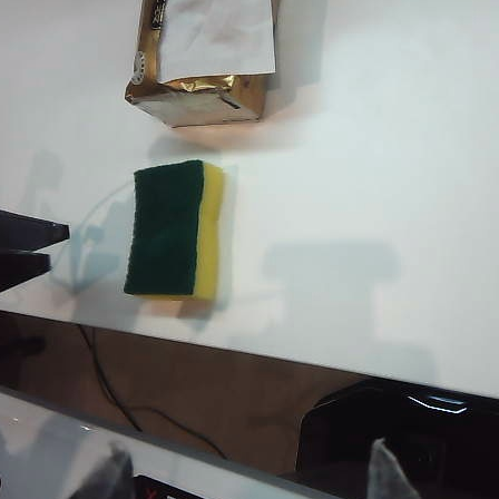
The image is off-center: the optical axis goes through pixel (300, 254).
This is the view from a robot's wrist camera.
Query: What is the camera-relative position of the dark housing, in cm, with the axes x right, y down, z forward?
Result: 27.1, 34.7, 92.1
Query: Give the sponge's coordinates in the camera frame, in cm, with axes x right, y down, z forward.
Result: -9.5, -1.9, 38.2
